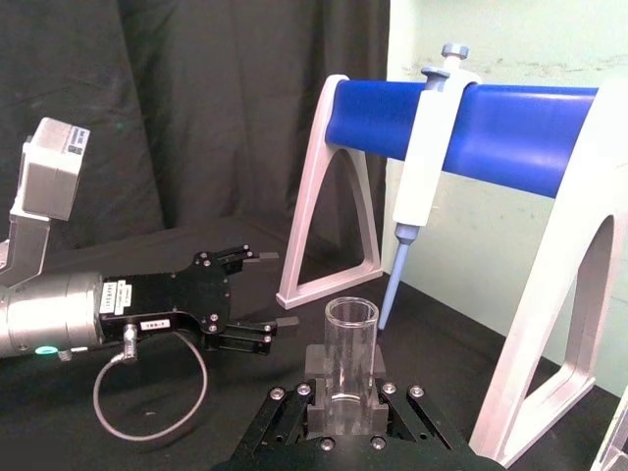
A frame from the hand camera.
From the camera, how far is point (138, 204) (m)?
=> It's about 0.670 metres away.
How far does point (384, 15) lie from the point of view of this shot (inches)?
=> It's roughly 29.4 inches from the lens.
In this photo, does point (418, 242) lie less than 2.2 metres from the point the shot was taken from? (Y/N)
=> Y
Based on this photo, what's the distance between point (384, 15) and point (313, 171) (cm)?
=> Roughly 48.2 centimetres in a straight line.
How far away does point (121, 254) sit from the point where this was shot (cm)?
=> Approximately 62.3 centimetres.
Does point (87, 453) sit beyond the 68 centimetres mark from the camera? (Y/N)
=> N
